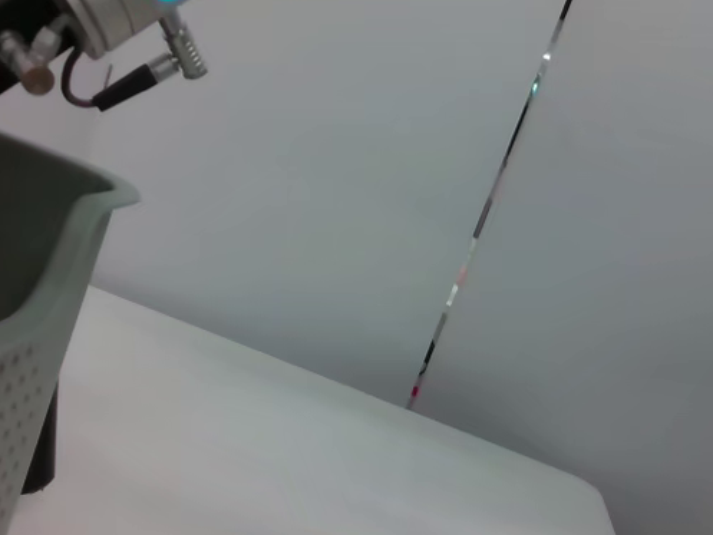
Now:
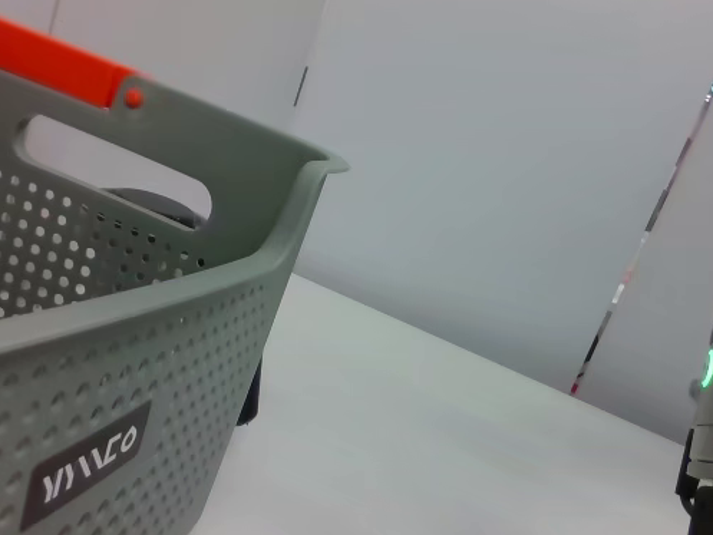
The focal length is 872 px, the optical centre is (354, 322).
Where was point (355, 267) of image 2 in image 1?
[178, 280]
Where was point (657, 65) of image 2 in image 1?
[478, 63]
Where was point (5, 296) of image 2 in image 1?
out of view
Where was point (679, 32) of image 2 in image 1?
[497, 30]
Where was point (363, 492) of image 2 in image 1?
out of view
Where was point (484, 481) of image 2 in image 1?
[324, 517]
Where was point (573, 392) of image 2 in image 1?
[413, 399]
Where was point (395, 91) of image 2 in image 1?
[210, 89]
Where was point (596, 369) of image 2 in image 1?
[434, 374]
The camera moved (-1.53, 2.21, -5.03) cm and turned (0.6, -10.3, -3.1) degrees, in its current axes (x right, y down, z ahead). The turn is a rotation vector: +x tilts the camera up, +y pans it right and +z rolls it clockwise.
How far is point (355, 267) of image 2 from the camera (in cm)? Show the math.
Same point in image 1: (178, 280)
Lens distortion: small
Without the rotation = (178, 280) rotated by (-0.6, 10.3, 3.1) degrees = (339, 285)
Disparity in y = 285 - 267 = 18 px
Pixels from centre = 285 - 322 = -37 px
Depth = (focal length * move down - pixels from centre * move ahead) / disparity = (872 * 2.21 - (-37) * (-5.03)) / 18 = (1927.12 - 186.11) / 18 = 1741.01 / 18 = 96.7 cm
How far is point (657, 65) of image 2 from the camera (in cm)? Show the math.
Same point in image 1: (478, 63)
Lens distortion: small
Without the rotation = (478, 63) rotated by (-0.6, 10.3, 3.1) degrees = (658, 73)
Disparity in y = 73 - 65 = 8 px, too small to triangulate
Depth by eye: about 82.3 cm
